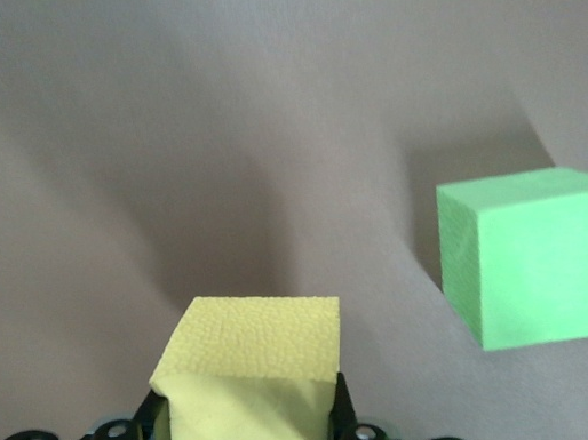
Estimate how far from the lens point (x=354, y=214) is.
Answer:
23.5 centimetres, roughly.
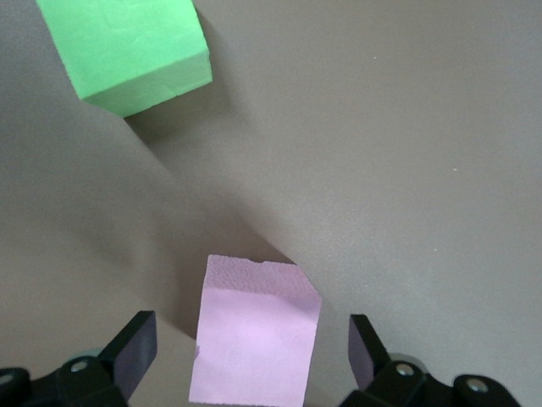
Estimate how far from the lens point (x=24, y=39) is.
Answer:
18.5 centimetres, roughly.
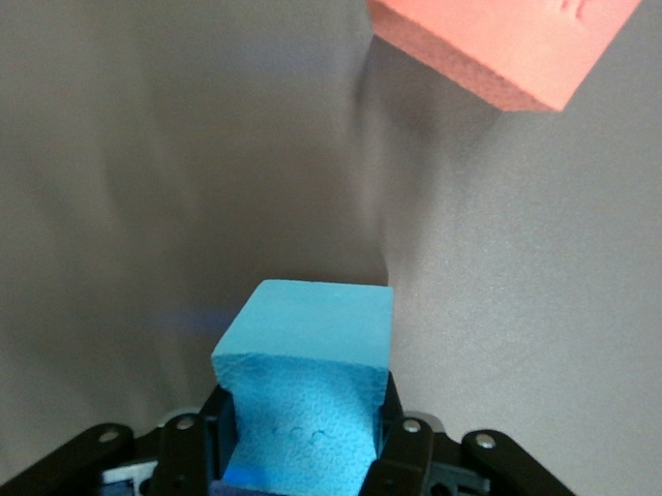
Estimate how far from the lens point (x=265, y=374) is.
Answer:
12.8 centimetres, roughly.
